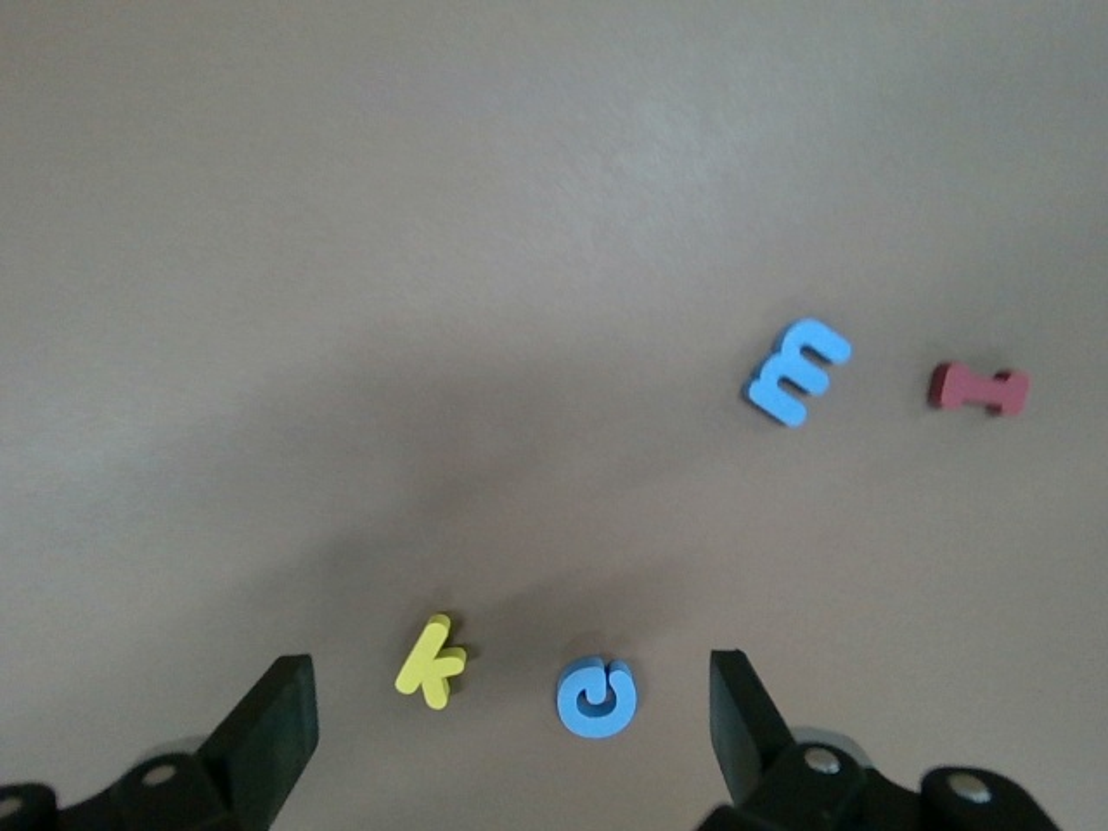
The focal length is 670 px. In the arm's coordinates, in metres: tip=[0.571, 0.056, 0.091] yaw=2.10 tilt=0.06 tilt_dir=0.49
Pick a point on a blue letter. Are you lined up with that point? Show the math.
Blue letter: at (786, 364)
Where the gripper would land: (527, 530)
Error right in the picture ~ 0.094 m
Error up in the picture ~ 0.063 m
Picture right, in the arm's axes = (cos(yaw), sin(yaw)) = (cos(2.10), sin(2.10)) = (-0.505, 0.863)
Picture up, in the arm's axes = (-sin(yaw), cos(yaw)) = (-0.863, -0.505)
Move = error right * picture right + error up * picture up = 0.094 * (-0.505, 0.863) + 0.063 * (-0.863, -0.505) = (-0.102, 0.049) m
Target = tip + move = (0.571, 0.056) + (-0.102, 0.049) = (0.469, 0.105) m
Length of the move = sqrt((-0.102)**2 + 0.049**2) = 0.113 m
Lined up (within 0.02 m)? 0.113 >= 0.02, so no
